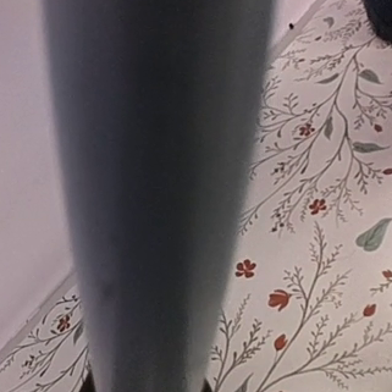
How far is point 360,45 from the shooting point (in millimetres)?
414

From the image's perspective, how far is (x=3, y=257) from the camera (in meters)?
0.36

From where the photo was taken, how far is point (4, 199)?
347 millimetres

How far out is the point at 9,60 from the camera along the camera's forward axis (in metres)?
0.31

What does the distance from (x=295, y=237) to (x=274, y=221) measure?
0.02 m

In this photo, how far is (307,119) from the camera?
0.39 m

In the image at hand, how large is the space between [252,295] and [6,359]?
0.811 ft

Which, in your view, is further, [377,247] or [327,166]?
[327,166]

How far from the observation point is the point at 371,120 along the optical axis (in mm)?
346

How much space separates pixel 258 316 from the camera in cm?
28.3

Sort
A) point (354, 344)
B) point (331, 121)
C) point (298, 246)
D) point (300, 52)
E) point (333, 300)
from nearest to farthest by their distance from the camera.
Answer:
point (354, 344) < point (333, 300) < point (298, 246) < point (331, 121) < point (300, 52)

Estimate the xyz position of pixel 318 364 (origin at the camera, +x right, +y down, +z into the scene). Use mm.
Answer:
(79, 106, 242)

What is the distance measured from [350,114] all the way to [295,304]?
0.19 metres

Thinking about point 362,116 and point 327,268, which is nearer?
point 327,268

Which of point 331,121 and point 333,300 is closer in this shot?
point 333,300

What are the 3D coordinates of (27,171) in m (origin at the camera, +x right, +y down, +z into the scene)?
(-0.152, -0.021, 0.354)

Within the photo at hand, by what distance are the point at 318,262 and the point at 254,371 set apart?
0.291ft

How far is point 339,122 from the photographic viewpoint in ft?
1.19

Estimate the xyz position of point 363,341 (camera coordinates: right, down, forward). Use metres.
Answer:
(0.106, 0.091, 0.237)

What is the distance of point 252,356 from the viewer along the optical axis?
26.6cm

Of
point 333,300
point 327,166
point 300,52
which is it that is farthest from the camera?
point 300,52

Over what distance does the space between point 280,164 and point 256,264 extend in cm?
10.0

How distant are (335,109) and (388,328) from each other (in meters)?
0.22
